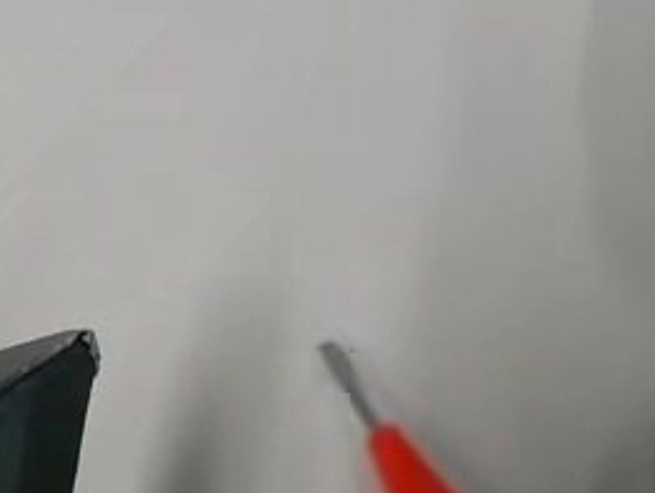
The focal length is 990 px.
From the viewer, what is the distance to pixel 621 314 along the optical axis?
0.541 feet

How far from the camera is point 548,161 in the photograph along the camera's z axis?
18.8cm

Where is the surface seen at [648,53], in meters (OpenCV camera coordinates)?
(0.067, -0.040, 0.208)

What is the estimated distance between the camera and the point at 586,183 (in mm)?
184

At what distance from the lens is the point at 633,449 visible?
0.148m

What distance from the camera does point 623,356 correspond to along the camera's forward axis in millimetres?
159

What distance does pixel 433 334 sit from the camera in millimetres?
163

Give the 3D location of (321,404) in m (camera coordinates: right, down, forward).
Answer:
(-0.001, 0.025, 0.154)

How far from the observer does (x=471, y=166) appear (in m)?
0.187

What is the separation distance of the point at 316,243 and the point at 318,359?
0.024 m

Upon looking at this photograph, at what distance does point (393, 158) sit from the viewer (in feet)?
0.620

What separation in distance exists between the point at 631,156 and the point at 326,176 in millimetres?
58

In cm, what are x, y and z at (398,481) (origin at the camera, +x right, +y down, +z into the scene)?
(1.0, 3.4, 14.2)

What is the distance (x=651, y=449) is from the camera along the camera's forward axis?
147 mm
